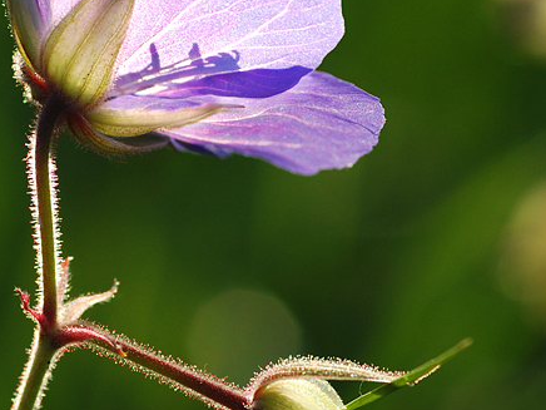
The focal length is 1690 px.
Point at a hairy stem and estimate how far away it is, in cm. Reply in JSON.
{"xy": [160, 367], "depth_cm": 11.3}
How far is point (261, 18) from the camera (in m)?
0.122
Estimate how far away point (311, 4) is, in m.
0.121
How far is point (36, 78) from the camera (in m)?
0.122
